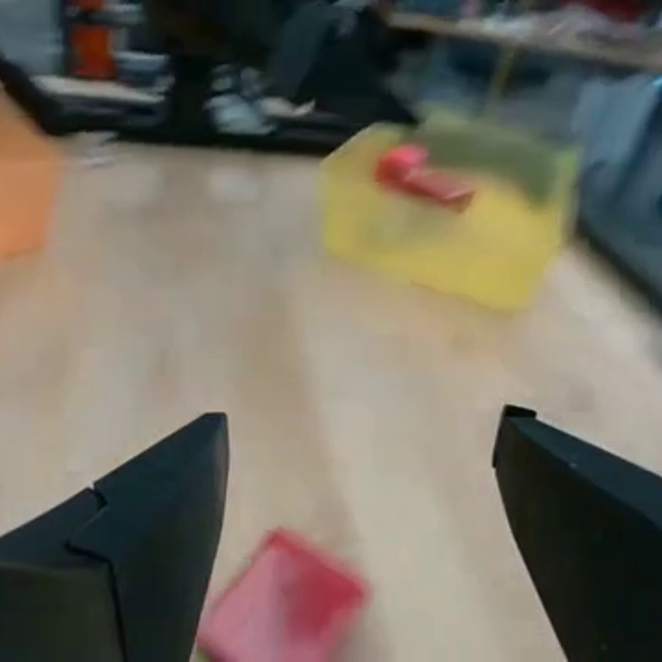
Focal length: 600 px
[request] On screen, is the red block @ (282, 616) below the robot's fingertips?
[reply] Yes.
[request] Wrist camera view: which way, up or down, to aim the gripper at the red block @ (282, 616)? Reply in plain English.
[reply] Per the wrist feed, pointing the jaws at the red block @ (282, 616) needs a move down.
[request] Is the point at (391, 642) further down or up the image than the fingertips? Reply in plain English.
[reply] In the image, the point at (391, 642) appears further down.
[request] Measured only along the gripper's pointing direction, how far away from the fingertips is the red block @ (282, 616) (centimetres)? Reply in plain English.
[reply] The forward distance from the fingertips along the approach axis to the red block @ (282, 616) is 7 cm.
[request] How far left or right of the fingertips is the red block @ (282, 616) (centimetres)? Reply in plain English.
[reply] I need to move sideways to line up with the red block @ (282, 616), and the move is 2 cm to the left.
